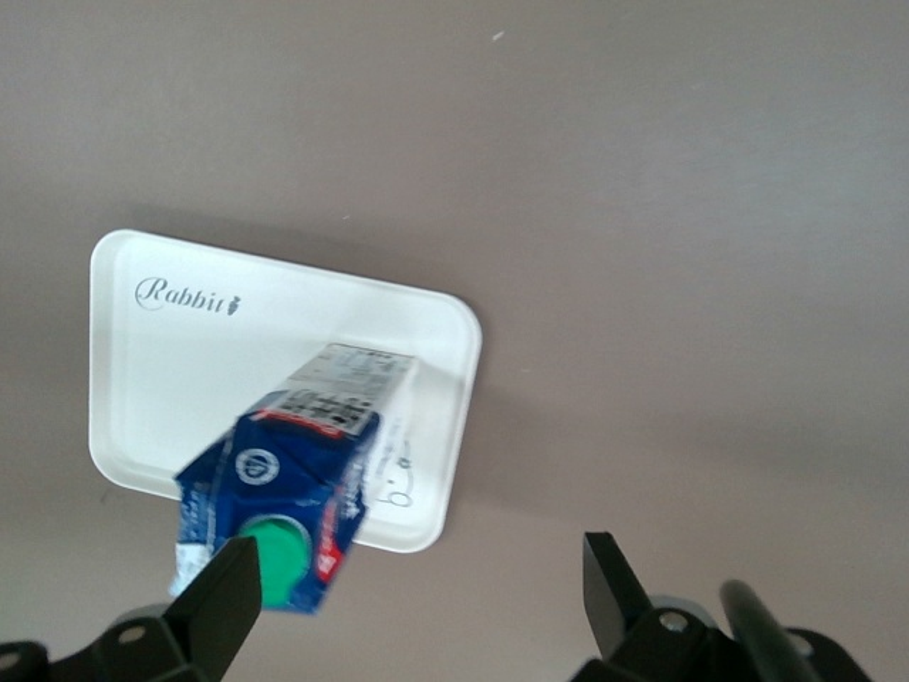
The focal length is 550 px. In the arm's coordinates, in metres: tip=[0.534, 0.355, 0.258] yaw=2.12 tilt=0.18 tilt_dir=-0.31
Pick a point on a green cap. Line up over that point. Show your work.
Green cap: pixel (286, 553)
Where the gripper would land: (487, 344)
Gap right in the image ≈ -0.069 m
Gap up in the image ≈ -0.044 m
Image right, in the arm's axes = (cos(yaw), sin(yaw)) = (cos(2.12), sin(2.12)) = (-0.522, 0.853)
Image up, in the arm's axes = (-sin(yaw), cos(yaw)) = (-0.853, -0.522)
Move = gap right × image right + gap up × image up = -0.069 × (-0.522, 0.853) + (-0.044) × (-0.853, -0.522) = (0.074, -0.036) m
New position = tip + move = (0.534, 0.355) + (0.074, -0.036) = (0.608, 0.319) m
Length of the move = √(0.074² + (-0.036)²) = 0.082 m
Already lined up (within 0.02 m)? 0.082 ≥ 0.02, so no
